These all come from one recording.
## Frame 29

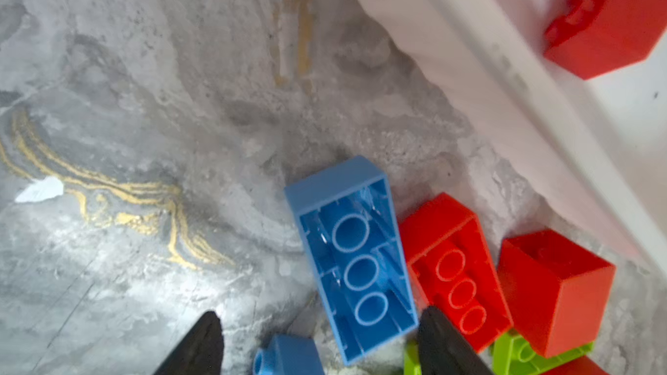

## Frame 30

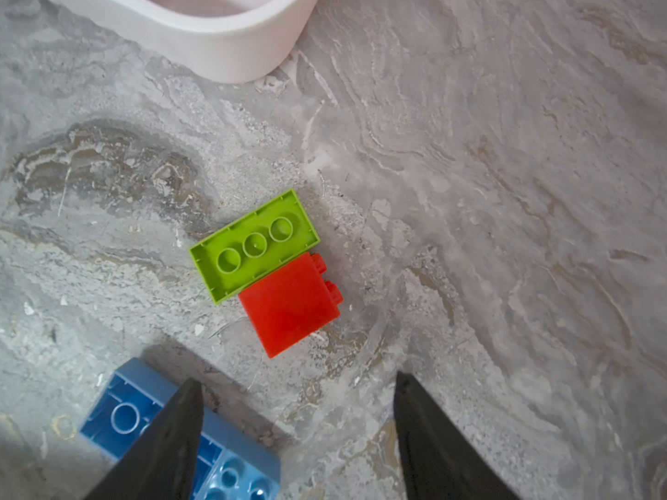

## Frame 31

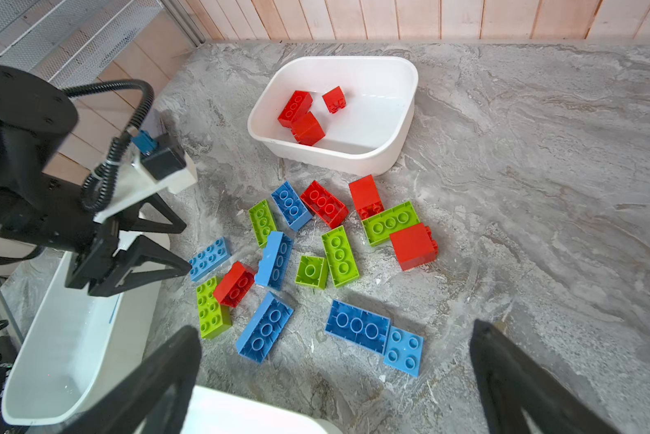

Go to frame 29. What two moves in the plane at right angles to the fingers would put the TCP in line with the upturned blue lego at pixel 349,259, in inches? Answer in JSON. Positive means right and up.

{"right_in": 0.5, "up_in": 0.1}

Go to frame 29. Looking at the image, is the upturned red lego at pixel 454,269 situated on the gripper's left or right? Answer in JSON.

{"result": "right"}

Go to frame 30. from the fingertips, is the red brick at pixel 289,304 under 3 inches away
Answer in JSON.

{"result": true}

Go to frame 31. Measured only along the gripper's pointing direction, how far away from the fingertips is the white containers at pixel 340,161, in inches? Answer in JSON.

{"result_in": 10.5}

